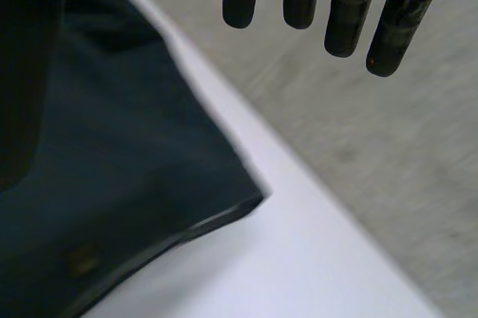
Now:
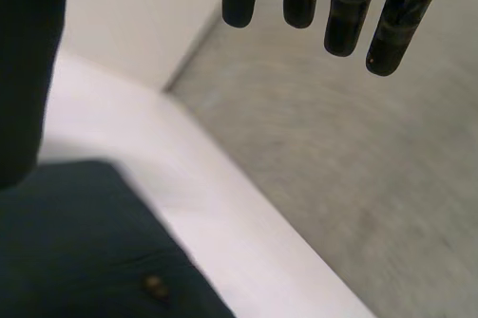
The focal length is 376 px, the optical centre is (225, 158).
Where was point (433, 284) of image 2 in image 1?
[344, 120]
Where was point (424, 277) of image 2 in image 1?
[336, 115]
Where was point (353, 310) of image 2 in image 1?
[269, 147]
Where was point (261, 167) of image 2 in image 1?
[187, 11]
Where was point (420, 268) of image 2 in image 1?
[334, 106]
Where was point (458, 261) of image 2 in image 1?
[367, 98]
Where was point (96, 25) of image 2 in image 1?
out of view
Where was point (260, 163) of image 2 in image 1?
[186, 7]
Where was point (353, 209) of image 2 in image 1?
[277, 52]
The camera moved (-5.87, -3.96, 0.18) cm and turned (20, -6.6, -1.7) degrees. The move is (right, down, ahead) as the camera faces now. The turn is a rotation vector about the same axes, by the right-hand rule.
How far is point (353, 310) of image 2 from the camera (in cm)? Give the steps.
In image 1: (269, 147)
Lens distortion: small
With the camera's turn undone = (269, 147) rotated by (-20, 6.6, 1.7) degrees = (316, 286)
Parallax in x = 316 - 353 = -37 px
Pixels from centre = 316 - 225 = 91 px
Depth = (focal length * move right - pixels from centre * move ahead) / parallax = (376 * (-5.87) - 91 * 0.18) / (-37) = (-2207.12 - 16.38) / (-37) = -2223.5 / (-37) = 60.1 cm
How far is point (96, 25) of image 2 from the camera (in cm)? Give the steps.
In image 1: out of view, so can't triangulate
Estimated depth ≈ 76.5 cm
